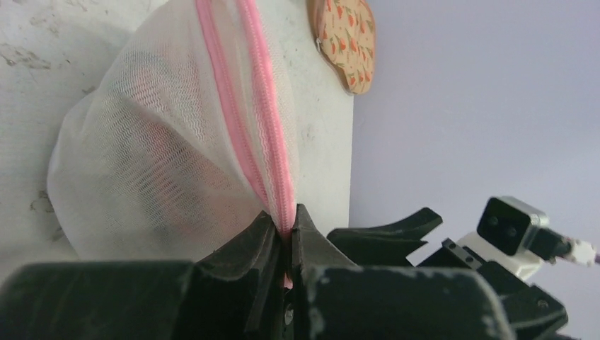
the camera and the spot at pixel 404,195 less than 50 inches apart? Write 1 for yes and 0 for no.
1
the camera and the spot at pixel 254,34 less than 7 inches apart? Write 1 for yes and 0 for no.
1
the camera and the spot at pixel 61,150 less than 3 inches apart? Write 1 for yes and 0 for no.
0
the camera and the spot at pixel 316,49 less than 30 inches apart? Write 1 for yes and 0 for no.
1
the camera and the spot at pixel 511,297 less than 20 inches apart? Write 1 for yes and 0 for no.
1
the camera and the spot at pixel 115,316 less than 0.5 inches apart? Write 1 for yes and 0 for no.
0
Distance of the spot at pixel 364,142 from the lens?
approx. 30.3 inches
